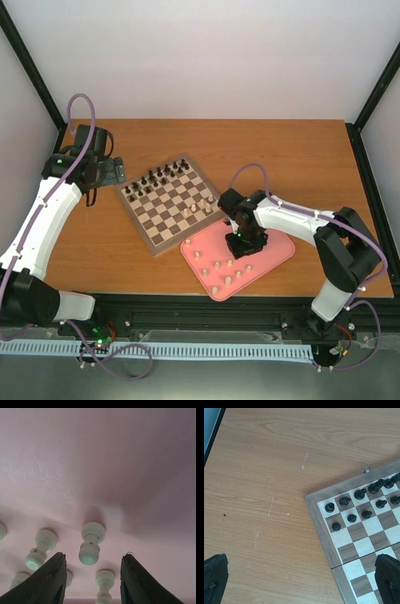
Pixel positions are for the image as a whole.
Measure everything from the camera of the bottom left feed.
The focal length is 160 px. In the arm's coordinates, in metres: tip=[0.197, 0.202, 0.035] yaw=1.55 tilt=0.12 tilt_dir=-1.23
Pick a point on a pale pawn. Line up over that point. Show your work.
Pale pawn: pixel (91, 547)
Going straight down, the gripper lands at: (94, 562)
Offset right in the picture: about -0.002 m
Offset up in the picture: about 0.009 m
Picture right, in the arm's axes = (cos(yaw), sin(yaw)) = (cos(1.55), sin(1.55)) = (0.021, 1.000)
Picture up, in the arm's axes = (-sin(yaw), cos(yaw)) = (-1.000, 0.021)
Move = offset right * picture right + offset up * picture up = -0.002 * (0.021, 1.000) + 0.009 * (-1.000, 0.021) = (-0.009, -0.002) m
Goal = tip + move = (0.197, 0.202) + (-0.009, -0.002) = (0.188, 0.200) m
Distance to move = sqrt((-0.009)^2 + (-0.002)^2) = 0.009 m
Lined up before the move (within 0.02 m)? 0.009 < 0.02, so yes
